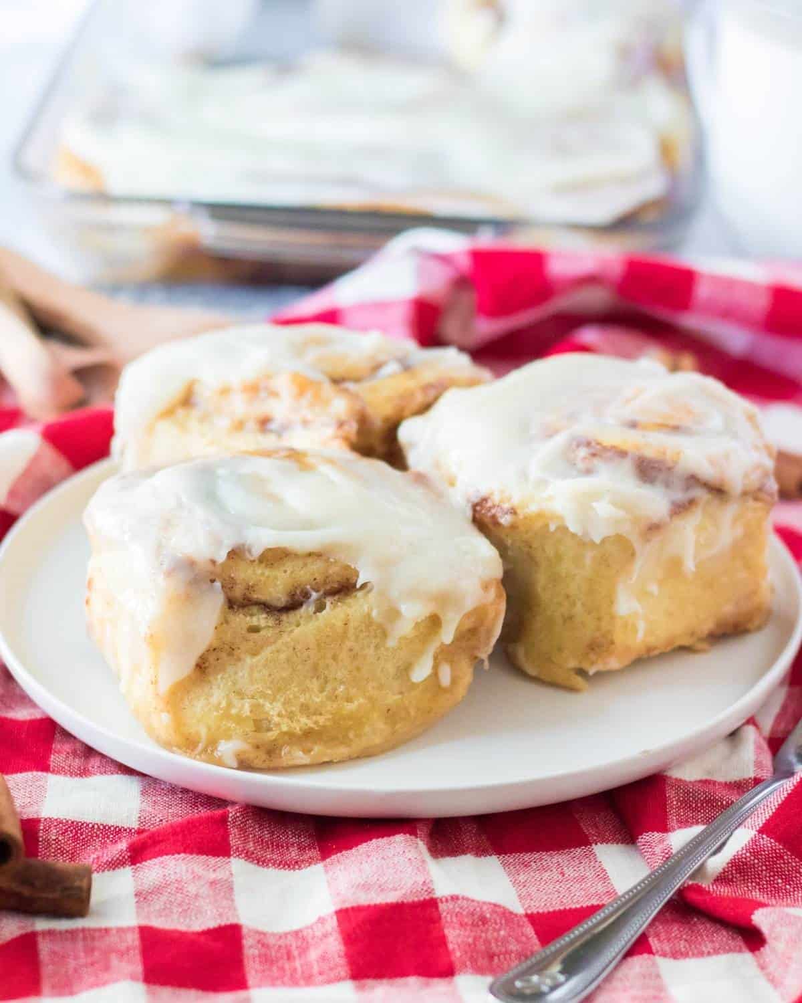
- camera range to the frosted cinnamon roll at pixel (287, 604): 40 centimeters
- the frosted cinnamon roll at pixel (287, 604) width estimate: 8 centimeters
